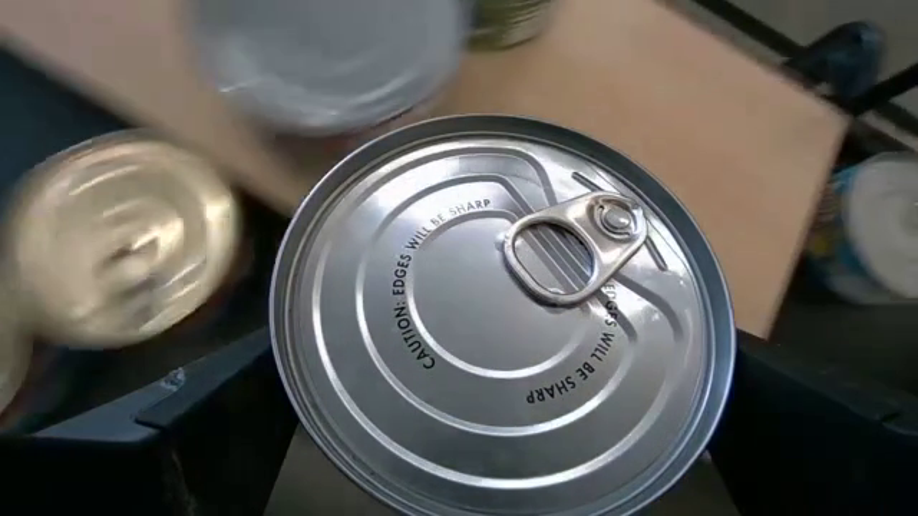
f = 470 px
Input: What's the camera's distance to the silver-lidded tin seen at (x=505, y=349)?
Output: Close to 9 centimeters.
